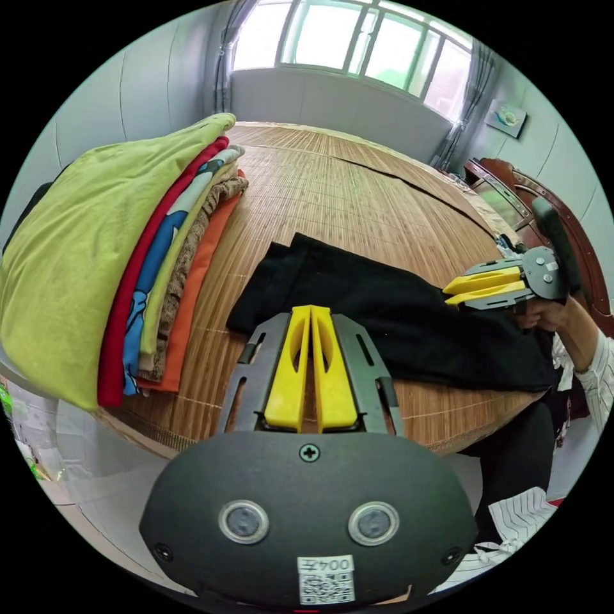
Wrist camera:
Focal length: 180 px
Order the point at (342, 180) and the point at (446, 184) by distance to the camera: which is closest?
point at (342, 180)
Order the point at (396, 187) and the point at (394, 274) by distance to the camera: which is closest?
point at (394, 274)
Order the point at (440, 261) and the point at (312, 150) by distance to the camera: which is closest?
point at (440, 261)
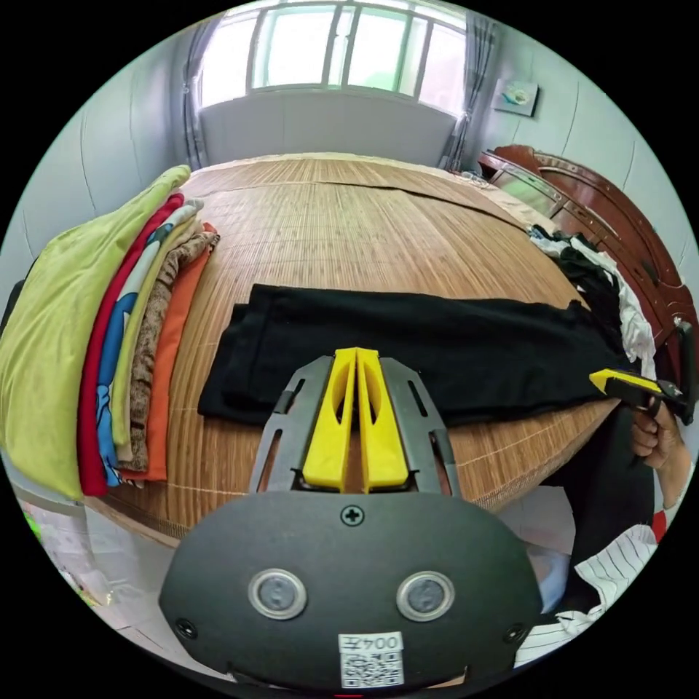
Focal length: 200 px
Order the point at (449, 386) and the point at (243, 472) by distance to the camera: which is closest?
point at (243, 472)
Order the point at (518, 257) and the point at (365, 256) by distance to the camera: which is closest?
point at (365, 256)
Order the point at (520, 310) and the point at (251, 360) by distance to the camera: which is closest?
point at (251, 360)
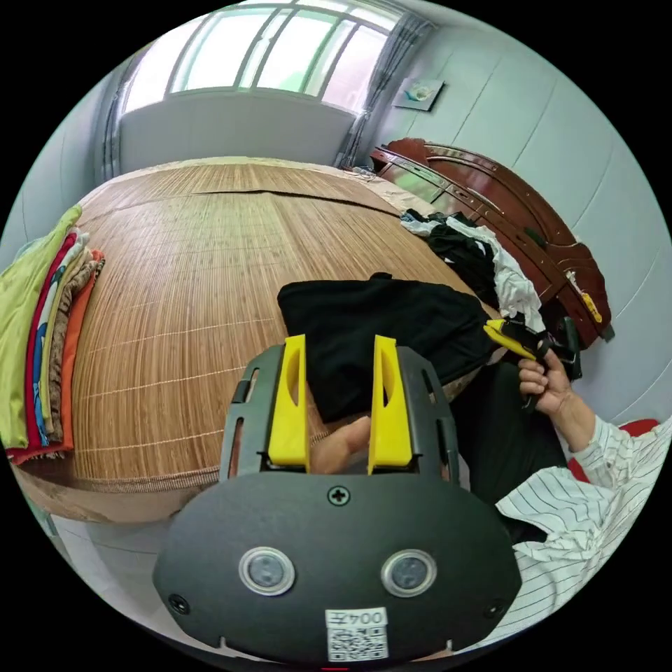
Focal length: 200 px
Order the point at (245, 269) and the point at (204, 304) by distance to the camera: which is closest?
point at (204, 304)
Order the point at (211, 363) and the point at (266, 196) by distance to the camera: which is closest?
point at (211, 363)
Order the point at (398, 252) and the point at (423, 214) by distance to the camera: which is closest?
point at (398, 252)
